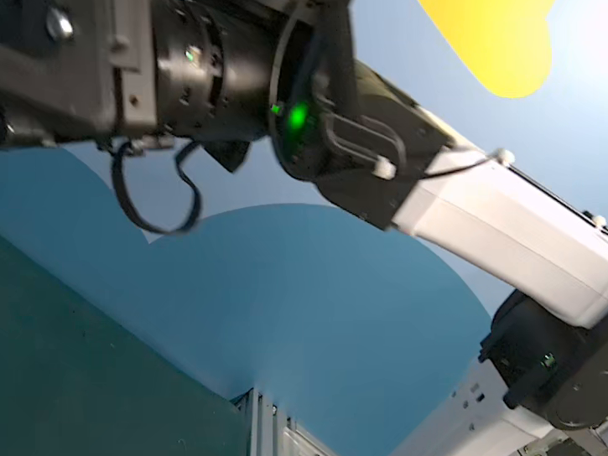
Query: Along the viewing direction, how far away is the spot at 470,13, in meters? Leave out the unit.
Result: 0.619
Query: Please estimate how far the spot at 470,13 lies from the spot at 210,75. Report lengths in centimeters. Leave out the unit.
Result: 49.1
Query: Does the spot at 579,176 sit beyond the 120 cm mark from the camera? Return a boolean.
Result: false
